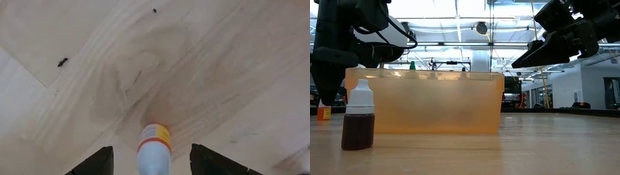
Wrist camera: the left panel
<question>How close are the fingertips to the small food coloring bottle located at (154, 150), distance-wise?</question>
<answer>0.002 m</answer>
